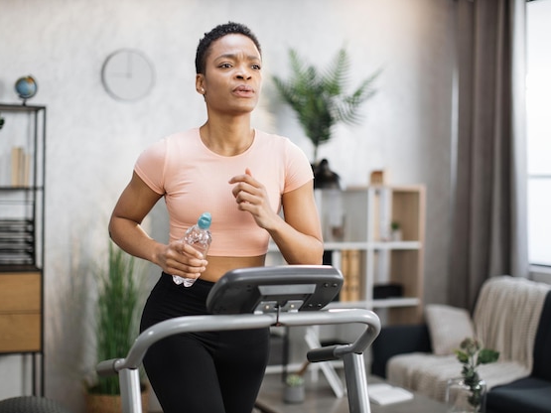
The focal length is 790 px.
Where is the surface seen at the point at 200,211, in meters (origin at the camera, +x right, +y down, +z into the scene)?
(-0.18, 0.01, 1.91)

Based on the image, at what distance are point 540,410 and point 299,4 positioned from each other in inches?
113

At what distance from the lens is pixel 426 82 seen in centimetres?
556

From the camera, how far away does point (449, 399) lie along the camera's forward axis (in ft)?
11.7

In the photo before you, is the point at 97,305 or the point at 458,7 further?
the point at 458,7

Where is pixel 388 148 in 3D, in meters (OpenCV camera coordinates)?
(0.78, -0.40, 5.45)

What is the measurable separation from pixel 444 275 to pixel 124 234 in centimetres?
402

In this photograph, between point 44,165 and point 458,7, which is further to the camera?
point 458,7

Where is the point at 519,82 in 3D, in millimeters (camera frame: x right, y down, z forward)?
(1537, -778, 4956)

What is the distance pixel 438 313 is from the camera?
4936 millimetres

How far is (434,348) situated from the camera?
4.82 meters

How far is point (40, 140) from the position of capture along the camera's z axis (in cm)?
452

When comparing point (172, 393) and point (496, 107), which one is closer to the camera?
point (172, 393)

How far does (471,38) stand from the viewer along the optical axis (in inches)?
213

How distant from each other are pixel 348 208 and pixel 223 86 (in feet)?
10.9

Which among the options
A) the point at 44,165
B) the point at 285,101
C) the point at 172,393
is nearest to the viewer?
the point at 172,393

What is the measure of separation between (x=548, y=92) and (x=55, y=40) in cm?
306

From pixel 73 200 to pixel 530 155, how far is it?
9.61 feet

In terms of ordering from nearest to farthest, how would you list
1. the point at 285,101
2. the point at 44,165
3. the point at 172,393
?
the point at 172,393, the point at 44,165, the point at 285,101

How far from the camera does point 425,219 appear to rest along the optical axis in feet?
18.3

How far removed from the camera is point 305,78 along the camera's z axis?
493cm

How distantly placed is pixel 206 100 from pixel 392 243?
3.32 metres

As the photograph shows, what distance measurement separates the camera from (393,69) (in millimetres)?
5445
